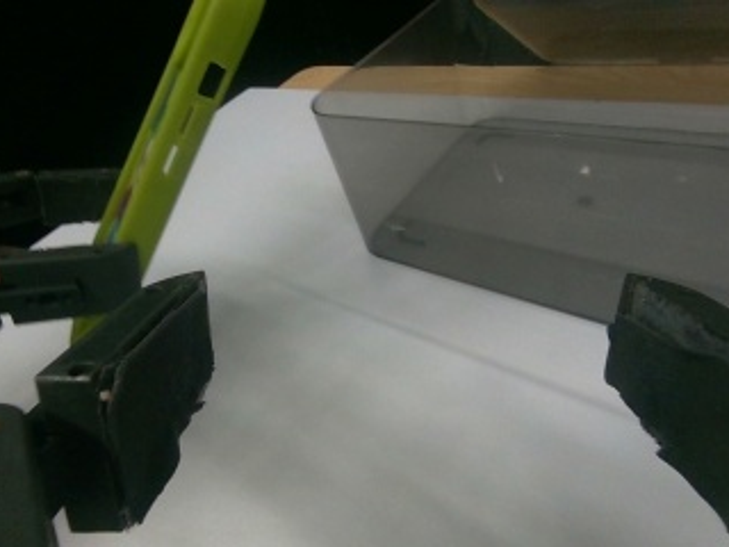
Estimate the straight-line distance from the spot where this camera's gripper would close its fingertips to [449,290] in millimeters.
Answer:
163

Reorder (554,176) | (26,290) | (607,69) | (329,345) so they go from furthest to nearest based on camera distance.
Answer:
1. (607,69)
2. (329,345)
3. (554,176)
4. (26,290)

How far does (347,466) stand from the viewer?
0.709ft

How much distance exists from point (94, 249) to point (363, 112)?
17.5cm

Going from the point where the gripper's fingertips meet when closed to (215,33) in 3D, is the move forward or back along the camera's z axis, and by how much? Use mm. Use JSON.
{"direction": "forward", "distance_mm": 38}

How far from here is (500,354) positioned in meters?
0.234

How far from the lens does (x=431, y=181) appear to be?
231 mm

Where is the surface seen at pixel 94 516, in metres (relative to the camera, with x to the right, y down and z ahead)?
(-0.036, 0.032, 0.065)

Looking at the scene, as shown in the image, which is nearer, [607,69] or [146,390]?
[146,390]

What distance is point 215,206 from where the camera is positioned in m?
0.410

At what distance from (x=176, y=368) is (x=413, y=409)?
165 millimetres

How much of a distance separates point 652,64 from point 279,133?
31.1 centimetres

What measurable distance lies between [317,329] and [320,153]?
0.199 meters

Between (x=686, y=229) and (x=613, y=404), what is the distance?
77 mm

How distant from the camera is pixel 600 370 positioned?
215mm

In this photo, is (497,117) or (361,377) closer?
(361,377)

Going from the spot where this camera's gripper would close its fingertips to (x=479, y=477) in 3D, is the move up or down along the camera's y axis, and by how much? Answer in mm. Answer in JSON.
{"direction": "down", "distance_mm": 75}

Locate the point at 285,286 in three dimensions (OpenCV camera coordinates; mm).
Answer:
(-50, 8, 313)

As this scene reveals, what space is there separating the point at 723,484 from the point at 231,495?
20.0 centimetres

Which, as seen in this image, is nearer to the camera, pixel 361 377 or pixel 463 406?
pixel 463 406

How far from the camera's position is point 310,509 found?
0.207 meters

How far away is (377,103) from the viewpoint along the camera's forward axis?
292 mm

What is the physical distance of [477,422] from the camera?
21.4 cm

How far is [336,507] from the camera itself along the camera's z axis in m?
0.205

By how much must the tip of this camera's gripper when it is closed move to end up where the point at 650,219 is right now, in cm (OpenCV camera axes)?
(9.4, -2.5, 6.4)

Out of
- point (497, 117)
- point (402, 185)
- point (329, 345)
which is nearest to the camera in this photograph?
point (402, 185)

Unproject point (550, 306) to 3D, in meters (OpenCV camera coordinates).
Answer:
(0.090, 0.016, 0.240)
